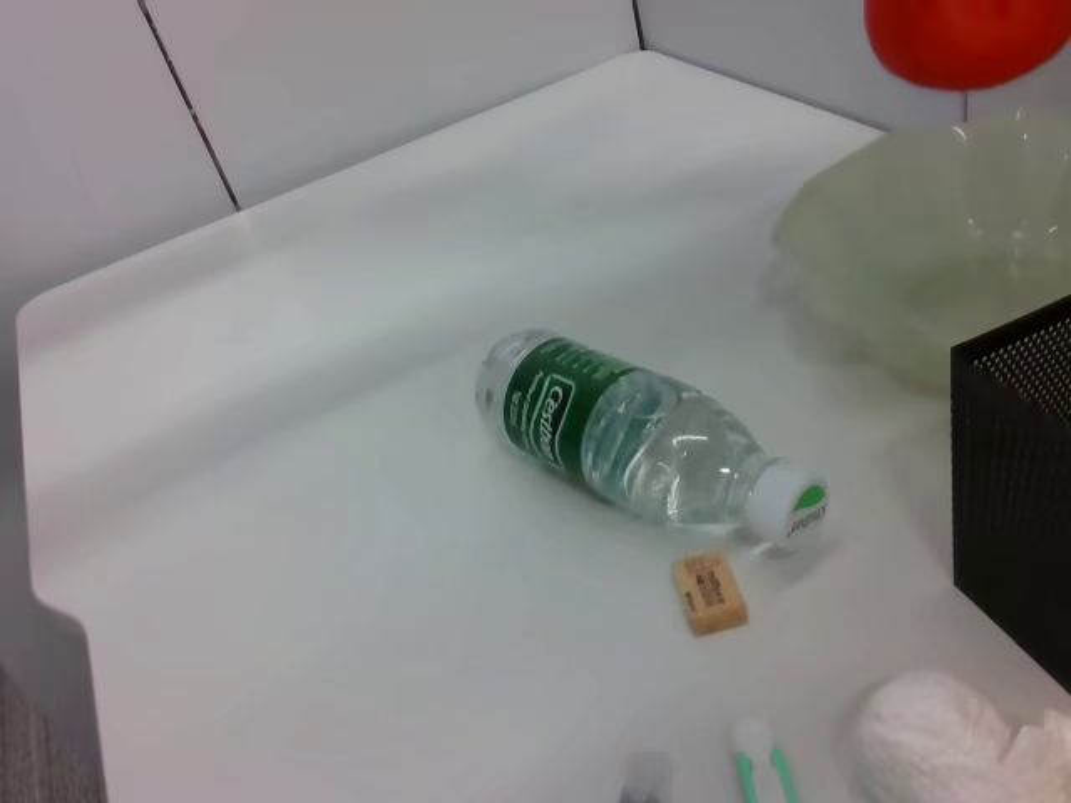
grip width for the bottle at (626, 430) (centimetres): 6
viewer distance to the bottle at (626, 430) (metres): 0.43
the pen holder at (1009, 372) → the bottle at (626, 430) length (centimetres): 15
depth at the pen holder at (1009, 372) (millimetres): 338
